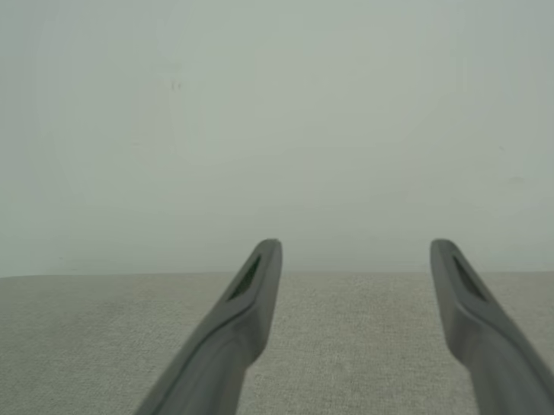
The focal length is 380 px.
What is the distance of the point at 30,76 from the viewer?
2.458ft

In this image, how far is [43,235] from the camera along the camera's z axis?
878 mm

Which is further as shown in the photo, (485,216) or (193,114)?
(193,114)

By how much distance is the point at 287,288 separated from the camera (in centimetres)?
45.3

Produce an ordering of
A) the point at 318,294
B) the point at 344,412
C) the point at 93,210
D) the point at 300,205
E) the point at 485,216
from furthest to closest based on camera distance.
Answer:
the point at 93,210, the point at 300,205, the point at 485,216, the point at 318,294, the point at 344,412

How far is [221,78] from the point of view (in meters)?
0.637

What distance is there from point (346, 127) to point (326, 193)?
0.381 ft

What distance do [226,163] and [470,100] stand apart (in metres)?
0.415

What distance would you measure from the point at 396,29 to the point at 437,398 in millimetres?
492

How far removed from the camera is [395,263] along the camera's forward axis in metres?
0.644

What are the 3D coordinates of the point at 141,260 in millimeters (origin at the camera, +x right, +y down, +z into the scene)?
(-273, 111, 819)

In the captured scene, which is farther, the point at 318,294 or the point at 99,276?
the point at 99,276

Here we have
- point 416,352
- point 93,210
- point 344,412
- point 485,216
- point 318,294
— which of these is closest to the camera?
point 344,412

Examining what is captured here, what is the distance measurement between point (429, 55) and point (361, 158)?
0.598 feet

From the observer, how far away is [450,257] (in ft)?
0.293

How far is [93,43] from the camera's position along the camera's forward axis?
68.8cm

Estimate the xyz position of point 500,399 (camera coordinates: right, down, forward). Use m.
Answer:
(0.040, 0.035, 0.058)

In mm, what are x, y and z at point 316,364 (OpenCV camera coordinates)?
(33, 134, 310)

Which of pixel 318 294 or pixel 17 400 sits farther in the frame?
pixel 318 294

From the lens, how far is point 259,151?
657 mm

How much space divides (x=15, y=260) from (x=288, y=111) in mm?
733

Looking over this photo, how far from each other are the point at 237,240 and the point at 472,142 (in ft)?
1.482

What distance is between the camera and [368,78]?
1.846 ft
